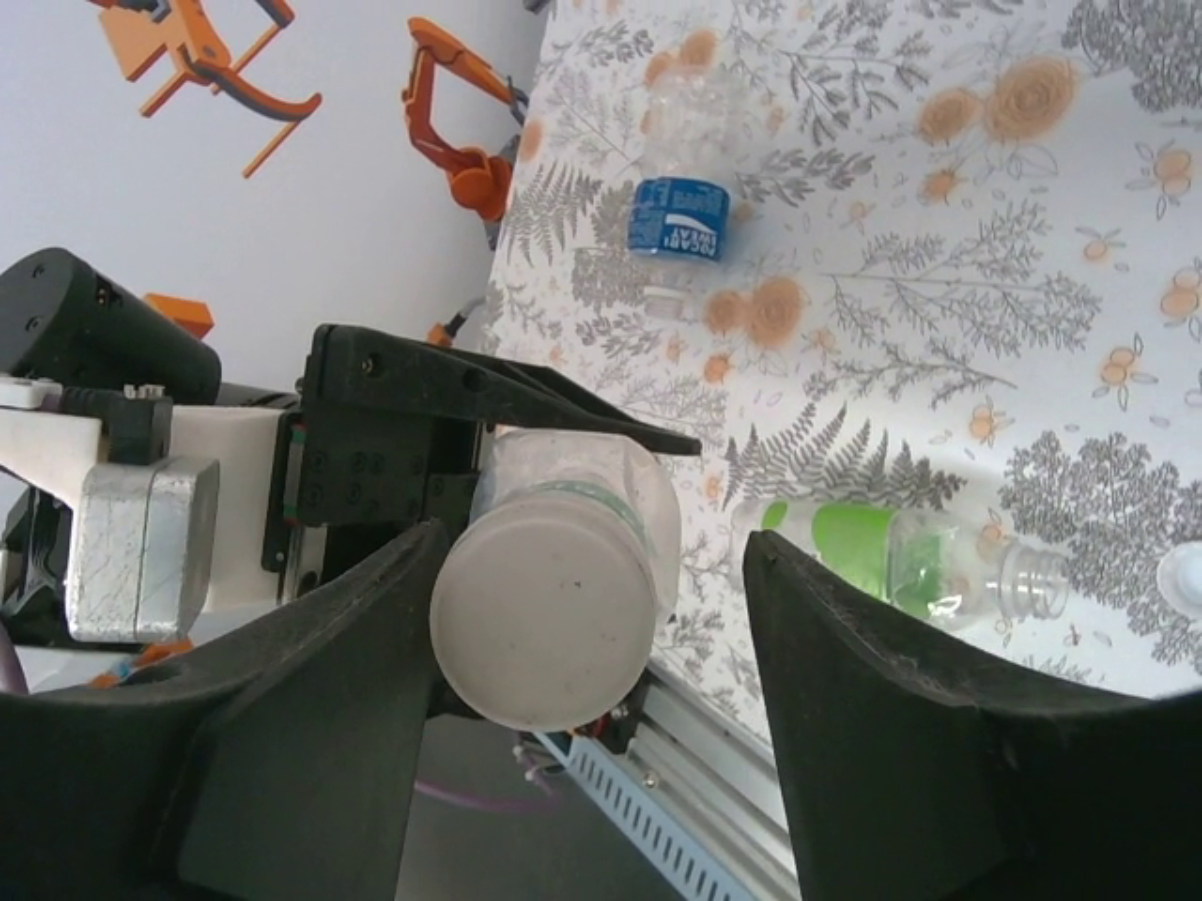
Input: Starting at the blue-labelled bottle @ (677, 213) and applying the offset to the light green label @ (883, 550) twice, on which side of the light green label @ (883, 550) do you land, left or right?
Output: Right
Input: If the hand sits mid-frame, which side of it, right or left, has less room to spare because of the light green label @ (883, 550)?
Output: Right
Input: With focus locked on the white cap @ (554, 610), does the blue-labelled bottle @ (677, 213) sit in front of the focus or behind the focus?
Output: Behind the focus
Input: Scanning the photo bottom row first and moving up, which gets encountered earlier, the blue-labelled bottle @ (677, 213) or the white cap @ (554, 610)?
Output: The white cap
